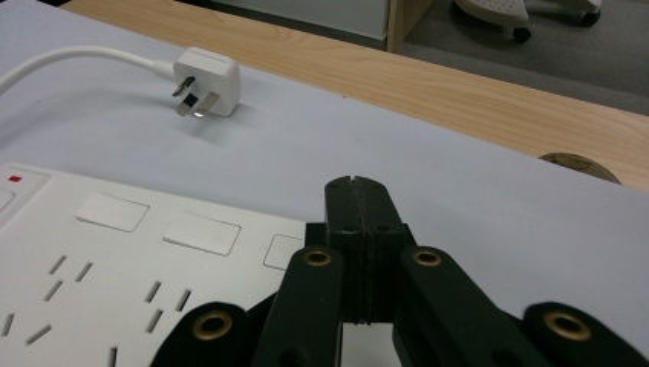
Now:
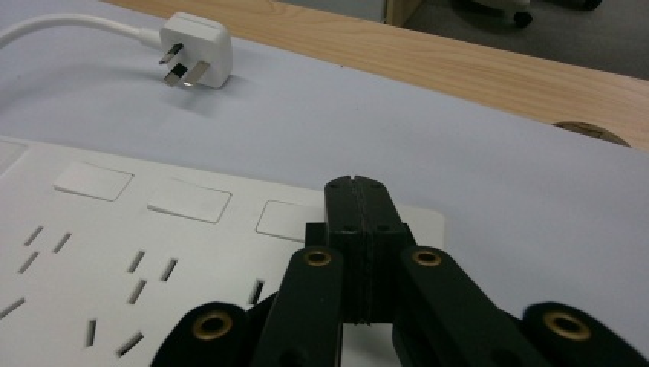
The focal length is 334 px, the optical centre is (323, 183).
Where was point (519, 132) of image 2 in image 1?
[511, 165]
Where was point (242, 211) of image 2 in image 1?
[251, 245]
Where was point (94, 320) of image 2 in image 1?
[115, 348]
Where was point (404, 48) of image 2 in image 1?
[404, 76]
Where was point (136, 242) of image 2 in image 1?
[153, 272]
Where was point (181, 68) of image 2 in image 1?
[192, 98]
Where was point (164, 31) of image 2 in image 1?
[178, 65]
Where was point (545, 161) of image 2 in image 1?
[535, 194]
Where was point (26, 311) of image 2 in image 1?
[52, 338]
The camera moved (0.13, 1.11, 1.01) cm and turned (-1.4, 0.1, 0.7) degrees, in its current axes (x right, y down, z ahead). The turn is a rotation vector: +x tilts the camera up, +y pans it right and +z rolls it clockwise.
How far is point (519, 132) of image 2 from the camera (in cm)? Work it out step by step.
Match in image 1: (511, 165)
Lens distortion: small
With the camera's turn undone = (511, 165) rotated by (1.4, -0.1, -0.7) degrees = (510, 155)
Disparity in y = 155 - 132 = 23 px
Pixels from centre = 155 - 183 = -28 px
Depth = (focal length * move down - pixels from centre * move ahead) / disparity = (334 * 1.11 - (-28) * 1.01) / 23 = (370.74 - (-28.28)) / 23 = 399.02 / 23 = 17.3 cm
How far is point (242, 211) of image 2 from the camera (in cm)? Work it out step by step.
Match in image 1: (251, 245)
Lens distortion: small
With the camera's turn undone = (251, 245) rotated by (1.4, -0.1, -0.7) degrees = (251, 237)
Disparity in y = 237 - 211 = 26 px
Pixels from centre = 237 - 183 = 54 px
Depth = (focal length * move down - pixels from centre * move ahead) / disparity = (334 * 1.11 - 54 * 1.01) / 26 = (370.74 - 54.54) / 26 = 316.2 / 26 = 12.2 cm
